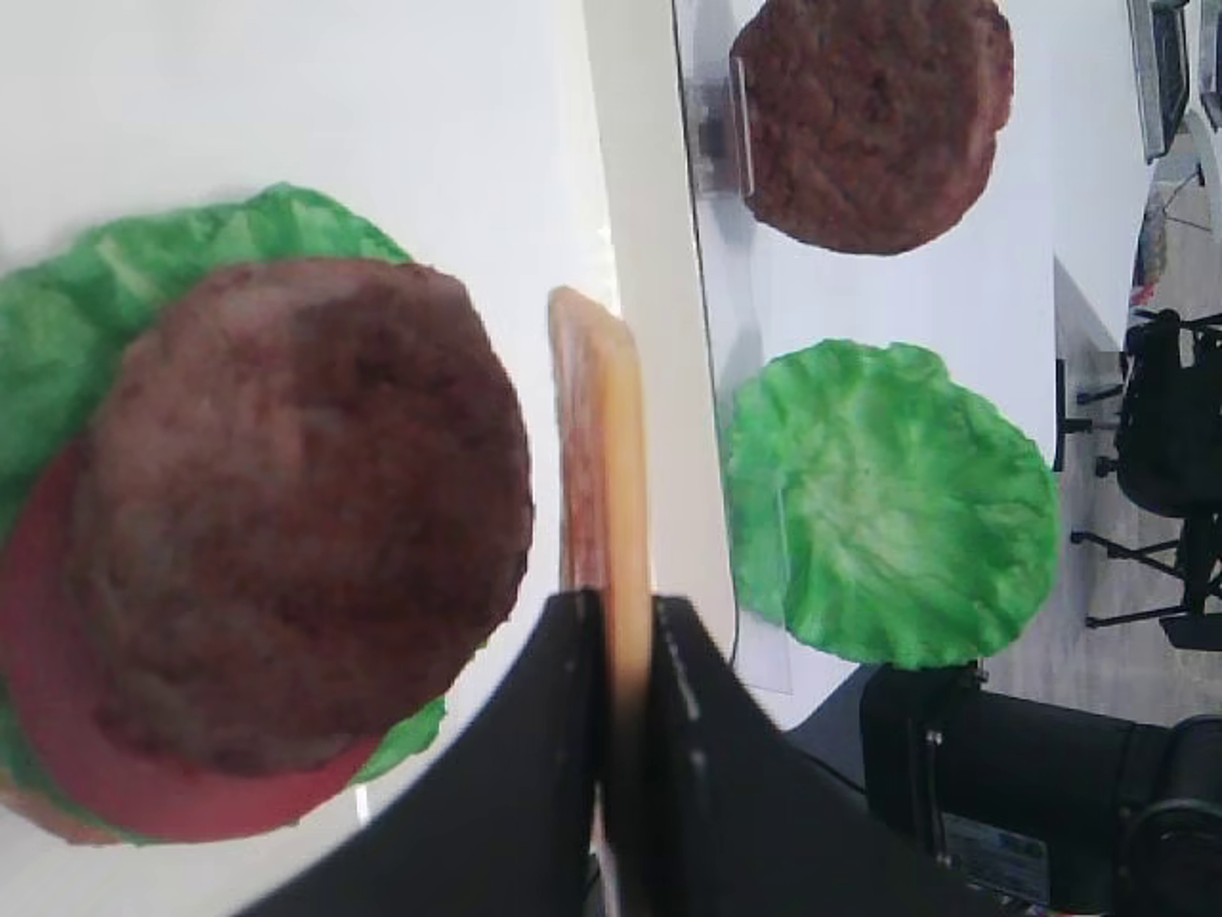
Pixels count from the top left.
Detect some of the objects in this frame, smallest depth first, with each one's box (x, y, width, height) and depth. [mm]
red tomato slice: [0, 445, 378, 397], 139 mm
green lettuce leaf: [0, 682, 153, 162], 143 mm
green lettuce leaf: [0, 183, 445, 629], 147 mm
brown burger patty: [71, 260, 462, 514], 156 mm
brown burger patty: [731, 0, 283, 254], 282 mm
green lettuce leaf: [724, 340, 334, 329], 318 mm
black office chair: [1071, 309, 151, 342], 2621 mm

